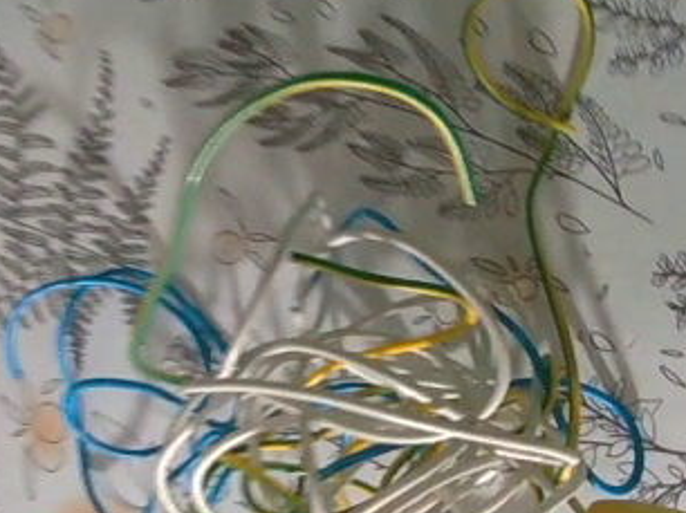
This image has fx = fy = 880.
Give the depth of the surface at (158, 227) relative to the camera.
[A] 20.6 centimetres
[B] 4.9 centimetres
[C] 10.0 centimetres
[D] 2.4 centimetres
[A]
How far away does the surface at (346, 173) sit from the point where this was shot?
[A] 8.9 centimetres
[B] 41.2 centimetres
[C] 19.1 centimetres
[C]
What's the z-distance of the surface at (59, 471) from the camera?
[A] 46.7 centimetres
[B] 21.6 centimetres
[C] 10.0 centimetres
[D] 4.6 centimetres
[B]
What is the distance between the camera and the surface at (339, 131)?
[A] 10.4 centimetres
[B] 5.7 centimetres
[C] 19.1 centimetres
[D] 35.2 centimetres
[C]
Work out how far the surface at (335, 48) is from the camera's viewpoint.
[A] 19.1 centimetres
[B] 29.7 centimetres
[A]
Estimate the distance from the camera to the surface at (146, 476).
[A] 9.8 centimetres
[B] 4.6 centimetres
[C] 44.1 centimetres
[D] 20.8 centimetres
[D]
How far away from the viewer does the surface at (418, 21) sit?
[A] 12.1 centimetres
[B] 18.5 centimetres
[B]
